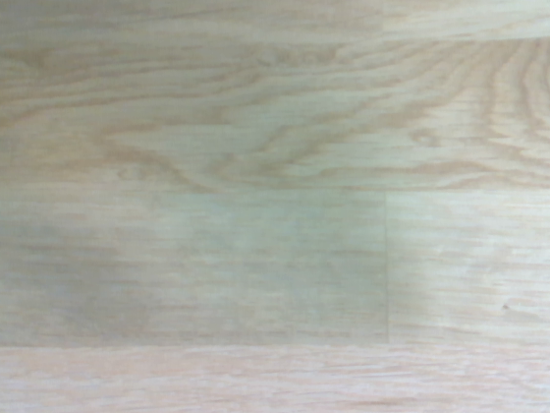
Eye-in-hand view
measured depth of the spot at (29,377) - 21.2 cm
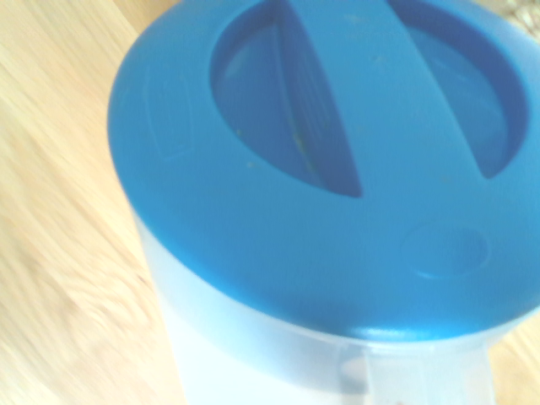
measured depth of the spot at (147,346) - 40.4 cm
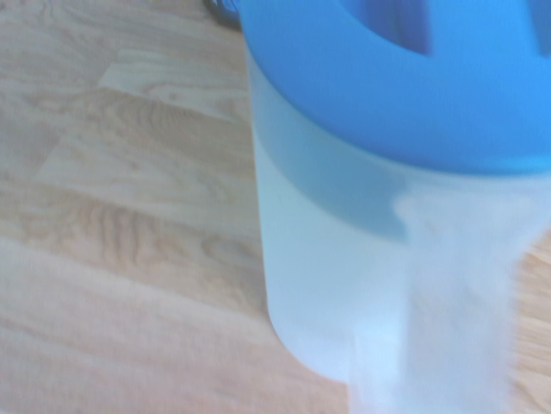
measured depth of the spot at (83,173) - 38.4 cm
